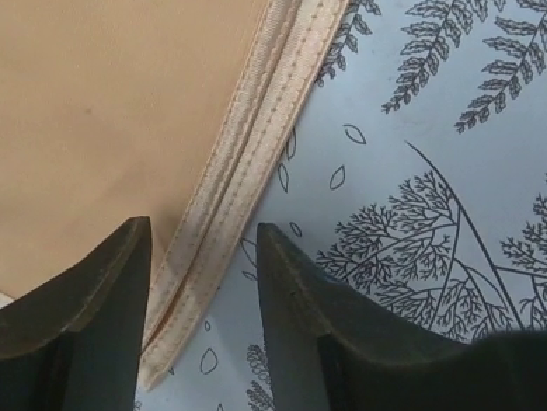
- lens-to-spot at pixel [87, 369] distance (cm): 7
- closest between the spot at pixel [356, 313] and the spot at pixel [234, 324]: spot at pixel [356, 313]
- range the spot at pixel [356, 313] to the spot at pixel [234, 324] (cm): 8
